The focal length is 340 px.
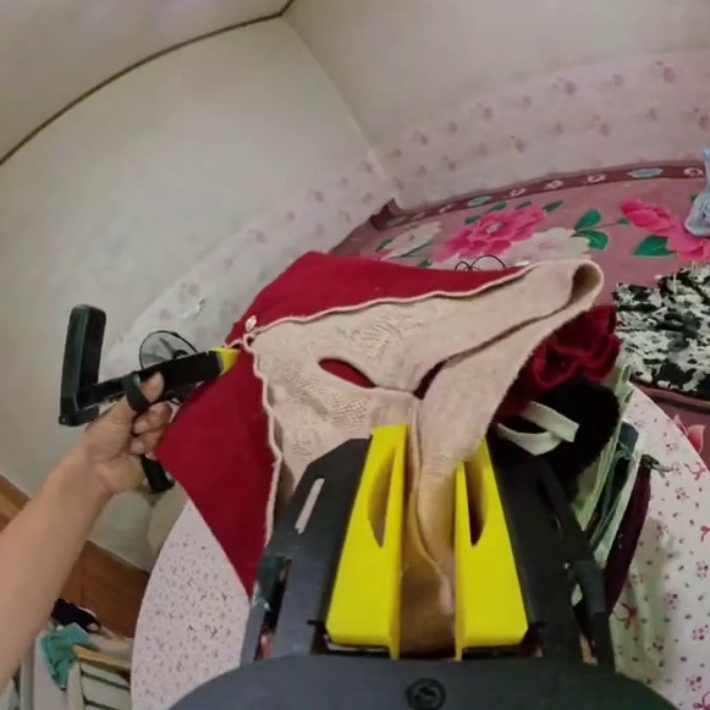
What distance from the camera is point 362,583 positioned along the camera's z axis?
2.40 inches

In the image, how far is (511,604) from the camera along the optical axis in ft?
0.166

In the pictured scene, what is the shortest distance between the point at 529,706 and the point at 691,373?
2.146 feet

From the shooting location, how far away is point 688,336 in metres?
0.452

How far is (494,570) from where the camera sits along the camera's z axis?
0.192ft

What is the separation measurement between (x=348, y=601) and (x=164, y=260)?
2.253 m

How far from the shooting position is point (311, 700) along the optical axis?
35mm

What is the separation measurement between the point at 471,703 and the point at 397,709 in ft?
0.038

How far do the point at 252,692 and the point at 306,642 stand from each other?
0.051ft

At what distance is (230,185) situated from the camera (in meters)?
2.067

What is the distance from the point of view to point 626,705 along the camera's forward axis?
2.2 cm

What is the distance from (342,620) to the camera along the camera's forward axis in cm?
5.4

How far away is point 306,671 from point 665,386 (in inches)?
25.39

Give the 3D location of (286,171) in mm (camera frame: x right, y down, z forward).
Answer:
(-492, -1243, 2214)

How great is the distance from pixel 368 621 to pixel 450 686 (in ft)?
0.073

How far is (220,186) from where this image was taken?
2035 mm

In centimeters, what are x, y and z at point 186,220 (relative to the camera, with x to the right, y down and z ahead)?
(-102.8, -83.7, 195.0)

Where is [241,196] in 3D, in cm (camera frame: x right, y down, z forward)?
(-74.9, -103.4, 211.8)
